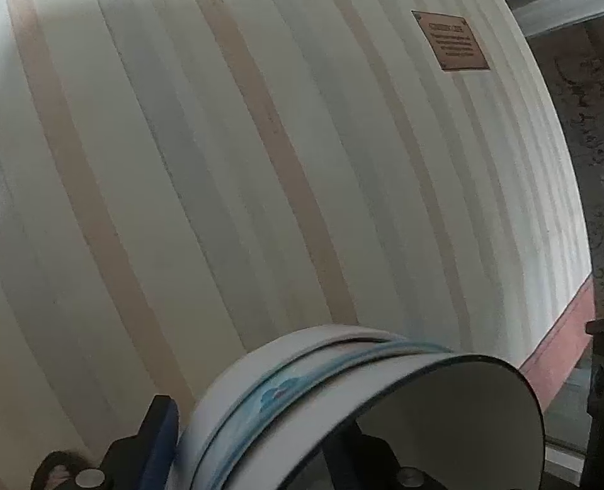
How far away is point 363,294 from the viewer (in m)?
0.194

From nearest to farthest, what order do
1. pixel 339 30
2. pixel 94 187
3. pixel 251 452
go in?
pixel 251 452 → pixel 94 187 → pixel 339 30

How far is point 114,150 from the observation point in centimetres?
13.9

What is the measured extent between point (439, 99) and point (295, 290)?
16.2 centimetres

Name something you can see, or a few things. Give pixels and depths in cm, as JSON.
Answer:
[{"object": "striped cream-and-pink tablecloth", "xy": [116, 160], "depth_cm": 13.9}]

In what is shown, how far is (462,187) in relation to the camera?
0.237 m

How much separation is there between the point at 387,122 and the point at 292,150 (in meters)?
0.065

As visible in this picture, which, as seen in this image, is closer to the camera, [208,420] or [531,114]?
[208,420]

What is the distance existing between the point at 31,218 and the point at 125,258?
0.042 m

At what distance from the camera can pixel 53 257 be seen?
0.126 meters

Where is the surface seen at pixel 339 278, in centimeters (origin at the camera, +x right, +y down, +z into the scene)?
(1.8, 1.6, 18.7)

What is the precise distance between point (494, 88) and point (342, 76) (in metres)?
0.158

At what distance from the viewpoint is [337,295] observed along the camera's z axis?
0.612 ft

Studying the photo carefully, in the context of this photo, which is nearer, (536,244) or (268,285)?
(268,285)

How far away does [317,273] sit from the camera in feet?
0.595

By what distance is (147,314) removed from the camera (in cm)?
14.3

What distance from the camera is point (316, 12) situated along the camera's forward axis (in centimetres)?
18.9

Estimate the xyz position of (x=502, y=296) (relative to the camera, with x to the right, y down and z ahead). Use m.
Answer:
(0.151, 0.033, 0.260)
